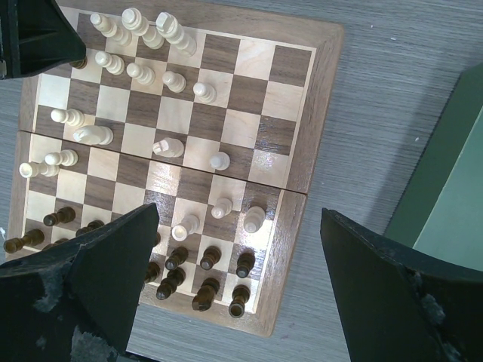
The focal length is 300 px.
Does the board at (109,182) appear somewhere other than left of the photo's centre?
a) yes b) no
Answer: b) no
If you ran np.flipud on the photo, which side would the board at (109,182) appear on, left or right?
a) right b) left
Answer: b) left
